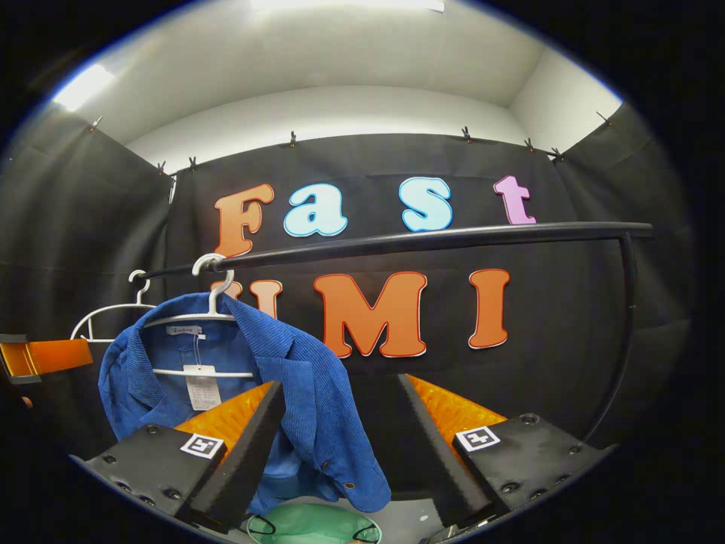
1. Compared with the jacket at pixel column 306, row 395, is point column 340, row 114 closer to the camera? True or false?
false
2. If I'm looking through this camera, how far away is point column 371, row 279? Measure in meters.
0.796 meters
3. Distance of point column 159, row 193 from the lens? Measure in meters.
0.747 meters
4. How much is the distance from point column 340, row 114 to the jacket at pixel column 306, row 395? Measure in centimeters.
142.9 centimeters
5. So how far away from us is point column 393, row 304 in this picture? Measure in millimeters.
784 millimeters
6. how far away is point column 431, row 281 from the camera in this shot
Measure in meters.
0.792 meters
